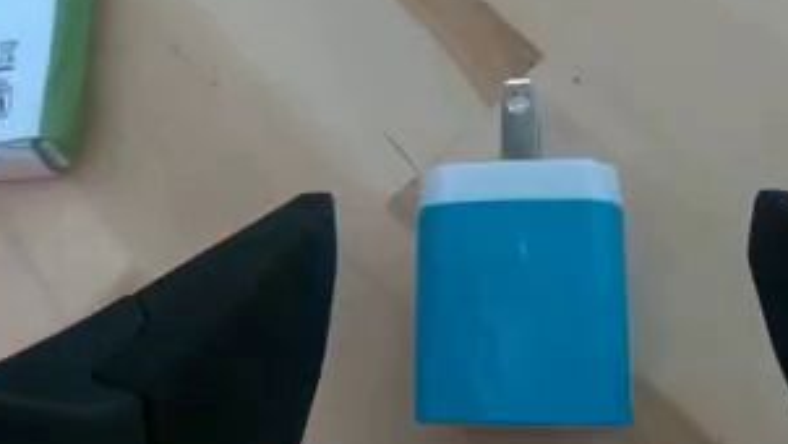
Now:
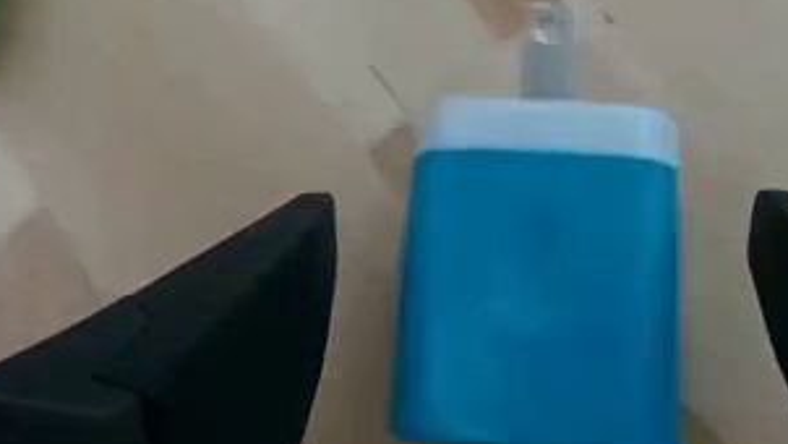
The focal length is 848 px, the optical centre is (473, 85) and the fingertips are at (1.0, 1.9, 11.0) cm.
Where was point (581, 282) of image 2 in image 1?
[550, 298]
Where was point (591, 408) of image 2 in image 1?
[562, 390]
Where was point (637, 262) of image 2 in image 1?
[593, 280]
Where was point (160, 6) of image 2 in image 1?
[213, 98]
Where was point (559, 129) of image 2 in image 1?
[528, 182]
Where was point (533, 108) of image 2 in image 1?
[508, 167]
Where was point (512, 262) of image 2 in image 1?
[498, 286]
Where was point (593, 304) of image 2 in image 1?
[560, 314]
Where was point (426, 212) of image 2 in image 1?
[431, 252]
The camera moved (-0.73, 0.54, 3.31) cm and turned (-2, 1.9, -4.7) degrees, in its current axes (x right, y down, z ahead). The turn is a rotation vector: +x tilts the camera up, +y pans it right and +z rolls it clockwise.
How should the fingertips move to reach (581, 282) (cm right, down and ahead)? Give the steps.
Match in image 1: (550, 298)
Lens distortion: small
Corrected for the turn = (550, 298) rotated by (2, -1.9, 4.7) degrees = (505, 271)
Shift in x = 505 − 581 = -76 px
Pixels from centre = 505 − 473 = 32 px
Depth = (focal length × move right − pixels from centre × move ahead) / shift = (848 × (-0.73) − 32 × 3.31) / (-76) = (-619.04 − 105.92) / (-76) = -724.96 / (-76) = 9.5 cm
Right of the camera = (x − centre x) × depth / focal length = (581 − 473) × 9.5 / 848 = 1.2 cm
Down from the camera = (y − centre y) × depth / focal length = (282 − 85) × 9.5 / 848 = 2.2 cm
From the fingertips = (right, down, depth) − fingertips = (1.2, 2.2, 9.5) − (1.0, 1.9, 11.0) = (0.2, 0.3, -1.5) cm
Would the fingertips close on that exact spot? yes
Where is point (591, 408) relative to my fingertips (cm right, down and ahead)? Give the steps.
Match in image 1: (562, 390)
Lens distortion: small
Corrected for the turn = (562, 390) rotated by (2, -1.9, 4.7) degrees = (509, 361)
Shift in x = 509 − 591 = -82 px
Pixels from centre = 509 − 473 = 36 px
Depth = (focal length × move right − pixels from centre × move ahead) / shift = (848 × (-0.73) − 36 × 3.31) / (-82) = (-619.04 − 119.16) / (-82) = -738.2 / (-82) = 9.0 cm
Right of the camera = (x − centre x) × depth / focal length = (591 − 473) × 9.0 / 848 = 1.3 cm
Down from the camera = (y − centre y) × depth / focal length = (408 − 85) × 9.0 / 848 = 3.4 cm
From the fingertips = (right, down, depth) − fingertips = (1.3, 3.4, 9.0) − (1.0, 1.9, 11.0) = (0.3, 1.5, -2.0) cm
Would the fingertips close on that exact spot? yes
